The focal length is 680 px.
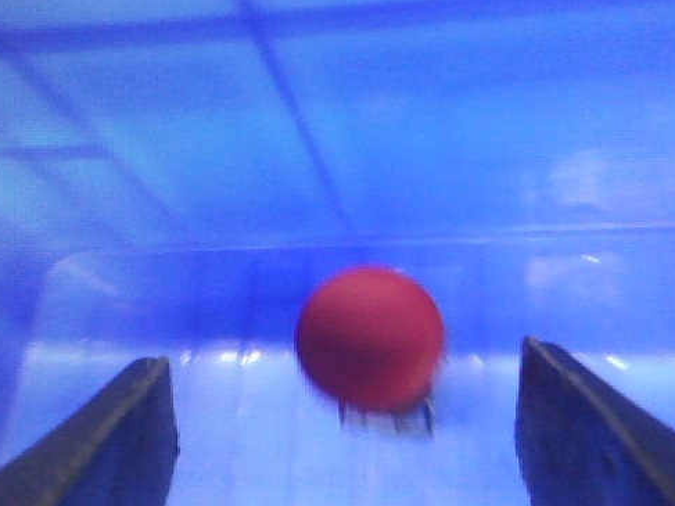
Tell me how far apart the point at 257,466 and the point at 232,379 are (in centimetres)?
3.3

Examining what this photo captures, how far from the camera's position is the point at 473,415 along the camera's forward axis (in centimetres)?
24.4

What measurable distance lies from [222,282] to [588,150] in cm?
14.9

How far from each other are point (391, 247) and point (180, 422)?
103 mm

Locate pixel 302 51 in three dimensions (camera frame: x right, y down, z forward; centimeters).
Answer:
(-0.8, -4.9, 16.4)

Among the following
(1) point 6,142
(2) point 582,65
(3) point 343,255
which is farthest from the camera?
(3) point 343,255

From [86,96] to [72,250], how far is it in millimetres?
110

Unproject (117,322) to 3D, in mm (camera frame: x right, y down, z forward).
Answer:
(-89, 28, 278)

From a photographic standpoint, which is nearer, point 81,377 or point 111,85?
point 111,85

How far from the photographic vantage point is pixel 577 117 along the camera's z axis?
18.4 cm

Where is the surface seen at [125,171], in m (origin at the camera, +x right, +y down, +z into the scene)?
(-0.071, -0.027, 0.226)

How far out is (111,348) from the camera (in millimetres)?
274

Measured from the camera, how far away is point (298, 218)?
25.4 centimetres

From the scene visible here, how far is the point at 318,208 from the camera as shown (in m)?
0.25

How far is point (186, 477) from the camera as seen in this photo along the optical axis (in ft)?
0.82

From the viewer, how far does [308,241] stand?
27.2 cm

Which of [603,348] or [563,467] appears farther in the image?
[603,348]

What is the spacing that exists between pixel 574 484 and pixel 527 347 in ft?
0.08

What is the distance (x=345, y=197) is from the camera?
0.24 meters

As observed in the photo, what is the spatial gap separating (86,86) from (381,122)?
8.1 cm

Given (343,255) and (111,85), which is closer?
(111,85)

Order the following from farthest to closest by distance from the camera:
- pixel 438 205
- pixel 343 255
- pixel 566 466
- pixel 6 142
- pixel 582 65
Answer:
pixel 343 255 > pixel 438 205 > pixel 6 142 > pixel 582 65 > pixel 566 466

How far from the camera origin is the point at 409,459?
242mm
